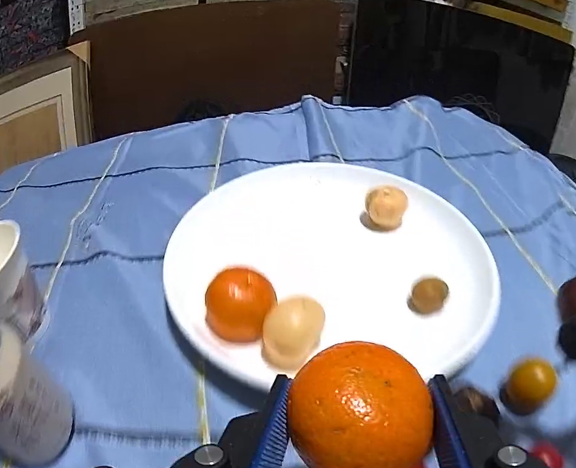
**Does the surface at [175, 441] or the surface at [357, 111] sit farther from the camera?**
That would be the surface at [357, 111].

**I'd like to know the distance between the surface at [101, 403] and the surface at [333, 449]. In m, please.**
It comes to 0.200m.

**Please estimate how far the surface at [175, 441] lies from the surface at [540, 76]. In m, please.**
approx 1.663m

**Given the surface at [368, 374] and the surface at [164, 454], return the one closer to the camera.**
Closer: the surface at [368, 374]

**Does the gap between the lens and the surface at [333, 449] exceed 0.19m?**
No.

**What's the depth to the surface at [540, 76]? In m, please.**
1.183m, roughly.

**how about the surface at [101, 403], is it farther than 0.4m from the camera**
No.

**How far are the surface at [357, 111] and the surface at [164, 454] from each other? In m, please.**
About 0.533m, straight-line.

